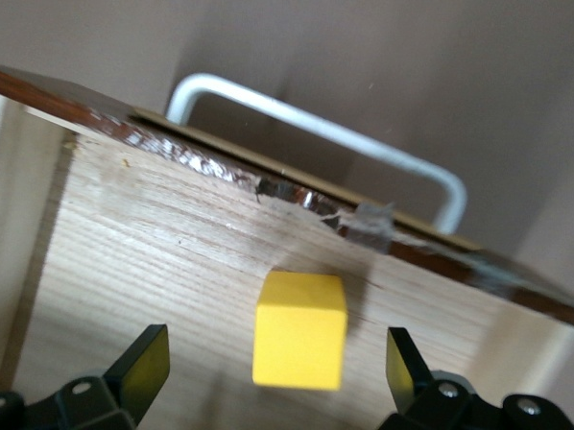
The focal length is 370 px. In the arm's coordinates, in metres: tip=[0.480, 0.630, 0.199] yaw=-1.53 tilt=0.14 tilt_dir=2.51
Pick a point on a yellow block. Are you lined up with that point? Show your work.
Yellow block: pixel (301, 315)
Where the gripper would land: (289, 300)
Offset right in the picture ≈ 0.007 m
Offset up in the picture ≈ -0.006 m
Picture right, in the arm's axes = (cos(yaw), sin(yaw)) = (cos(-1.53), sin(-1.53)) = (0.041, -0.999)
Picture up, in the arm's axes = (-sin(yaw), cos(yaw)) = (0.999, 0.041)
Move = offset right × picture right + offset up × picture up = 0.007 × (0.041, -0.999) + (-0.006) × (0.999, 0.041) = (-0.006, -0.007) m
Goal = tip + move = (0.480, 0.630) + (-0.006, -0.007) = (0.474, 0.623) m
Length of the move = √((-0.006)² + (-0.007)²) = 0.009 m
Lined up (within 0.02 m)? 0.009 < 0.02, so yes
